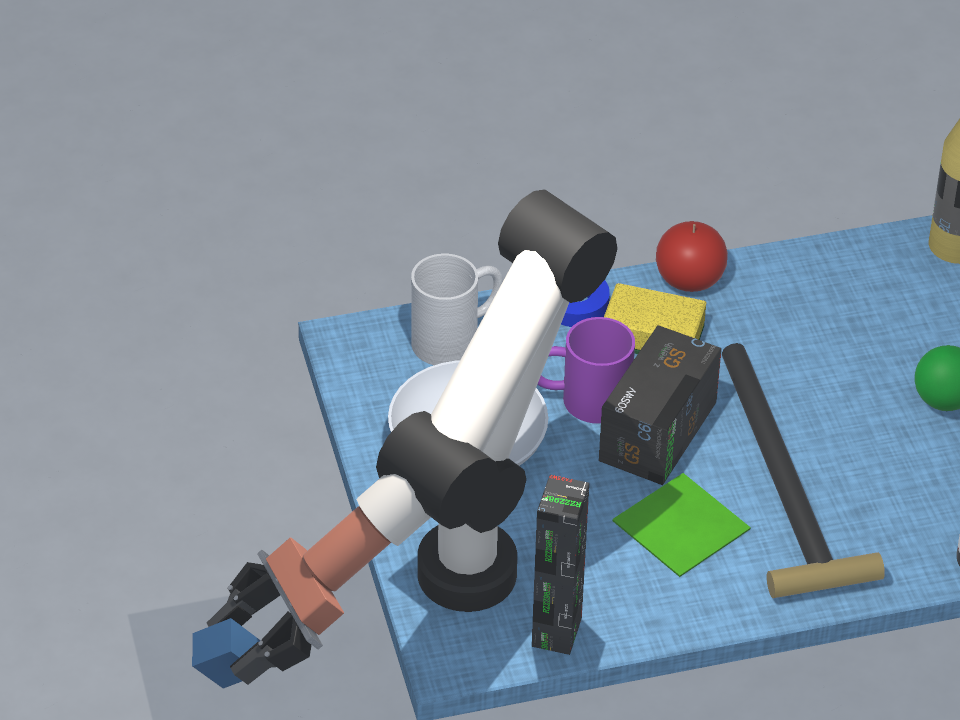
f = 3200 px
From this vantage point, how far off is the mug at (592, 365) in cm? Return JSON.
Answer:
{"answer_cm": 317}
is the camera less than 400 centimetres away from pixel (607, 638)
Return JSON.
Answer:
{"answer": true}
What's the depth of the hammer at (793, 497) in this frame in cm? Return JSON.
Answer:
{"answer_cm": 312}
